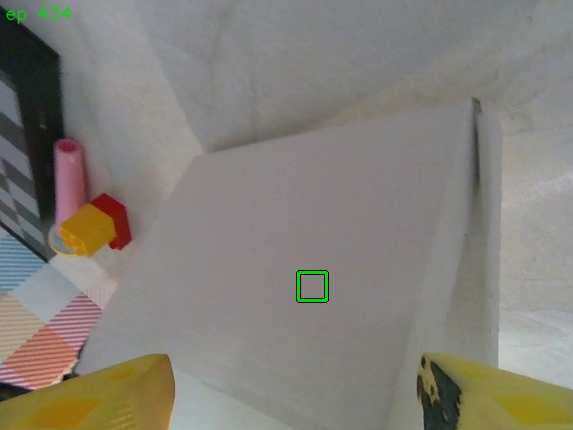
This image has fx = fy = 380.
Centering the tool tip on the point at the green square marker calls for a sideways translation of 0.7 centimetres to the right.
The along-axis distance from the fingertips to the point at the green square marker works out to 4.5 centimetres.
